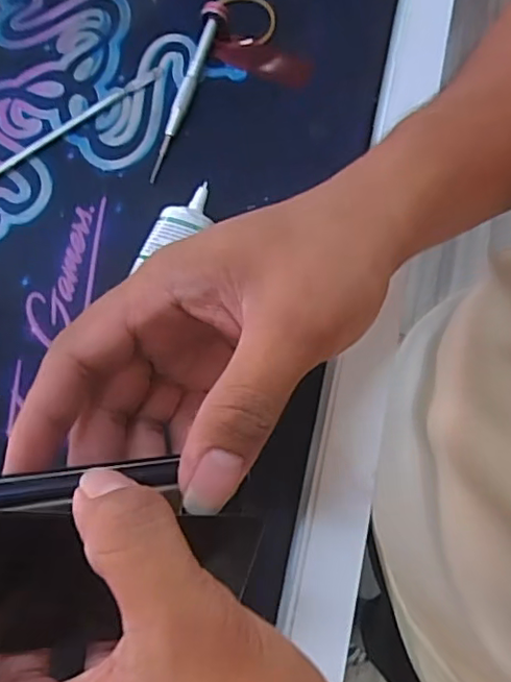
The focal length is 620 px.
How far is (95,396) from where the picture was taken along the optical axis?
214 mm

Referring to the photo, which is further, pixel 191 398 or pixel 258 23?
pixel 258 23

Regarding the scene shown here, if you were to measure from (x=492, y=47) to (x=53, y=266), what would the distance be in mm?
240

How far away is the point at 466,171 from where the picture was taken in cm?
26.4

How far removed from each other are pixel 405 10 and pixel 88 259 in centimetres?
25.6

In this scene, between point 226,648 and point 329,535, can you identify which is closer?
point 226,648

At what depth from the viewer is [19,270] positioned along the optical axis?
1.075 feet

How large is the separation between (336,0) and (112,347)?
1.026 feet

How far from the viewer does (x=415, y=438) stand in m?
0.34

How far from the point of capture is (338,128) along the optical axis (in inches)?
14.67

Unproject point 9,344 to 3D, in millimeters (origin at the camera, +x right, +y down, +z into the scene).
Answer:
(-127, 2, 314)

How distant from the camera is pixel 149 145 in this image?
358 mm

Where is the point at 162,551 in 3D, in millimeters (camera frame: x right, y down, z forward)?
(-24, 53, 154)

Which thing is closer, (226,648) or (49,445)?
(226,648)

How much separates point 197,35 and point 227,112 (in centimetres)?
5.6

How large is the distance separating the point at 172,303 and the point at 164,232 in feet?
0.38

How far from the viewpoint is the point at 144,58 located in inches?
15.11

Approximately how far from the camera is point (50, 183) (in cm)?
34.6

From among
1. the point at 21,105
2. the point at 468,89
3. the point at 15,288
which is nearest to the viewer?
the point at 468,89

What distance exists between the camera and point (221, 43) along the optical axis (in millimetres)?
386

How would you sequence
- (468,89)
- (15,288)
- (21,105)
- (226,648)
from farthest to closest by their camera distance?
(21,105)
(15,288)
(468,89)
(226,648)

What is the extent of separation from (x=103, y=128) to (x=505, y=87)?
0.713ft

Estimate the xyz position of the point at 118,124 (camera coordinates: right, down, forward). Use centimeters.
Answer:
(-8.2, -12.8, 36.4)
